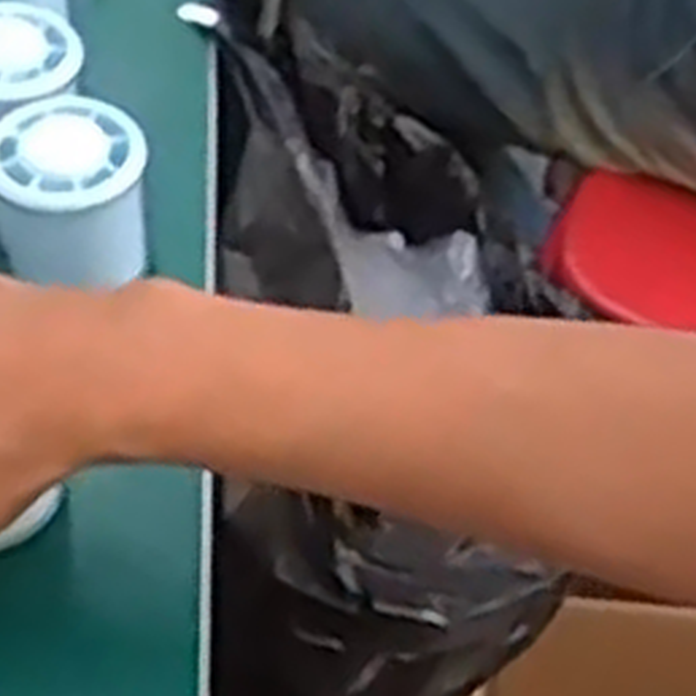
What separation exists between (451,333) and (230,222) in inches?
9.41

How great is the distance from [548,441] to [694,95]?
1.814 ft

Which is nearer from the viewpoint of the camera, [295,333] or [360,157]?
[295,333]

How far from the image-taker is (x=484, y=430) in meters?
0.441

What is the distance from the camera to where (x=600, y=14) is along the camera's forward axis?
989 mm

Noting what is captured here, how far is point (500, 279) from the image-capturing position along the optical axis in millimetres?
939

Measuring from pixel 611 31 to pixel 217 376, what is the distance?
0.610 m

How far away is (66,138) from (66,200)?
0.085ft

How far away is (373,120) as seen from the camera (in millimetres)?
991

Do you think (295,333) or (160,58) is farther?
(160,58)

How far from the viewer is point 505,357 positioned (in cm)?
45.1

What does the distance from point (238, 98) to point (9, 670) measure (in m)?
0.279

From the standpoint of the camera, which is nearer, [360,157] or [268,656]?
[268,656]

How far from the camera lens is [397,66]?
3.583ft

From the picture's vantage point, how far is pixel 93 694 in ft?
1.654

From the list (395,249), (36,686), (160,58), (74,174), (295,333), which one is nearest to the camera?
(295,333)

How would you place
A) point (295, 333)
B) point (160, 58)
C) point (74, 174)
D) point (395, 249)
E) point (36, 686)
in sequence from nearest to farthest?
1. point (295, 333)
2. point (36, 686)
3. point (74, 174)
4. point (160, 58)
5. point (395, 249)

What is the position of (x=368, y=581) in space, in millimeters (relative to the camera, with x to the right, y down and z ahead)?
(9, 105, 705)

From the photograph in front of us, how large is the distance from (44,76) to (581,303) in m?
0.427

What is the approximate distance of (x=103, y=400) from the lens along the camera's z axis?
0.436 m

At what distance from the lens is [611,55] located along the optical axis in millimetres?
981

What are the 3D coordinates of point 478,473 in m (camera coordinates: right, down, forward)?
(0.037, 0.035, 0.441)

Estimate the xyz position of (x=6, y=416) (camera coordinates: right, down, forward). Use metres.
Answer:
(-0.094, 0.019, 0.437)
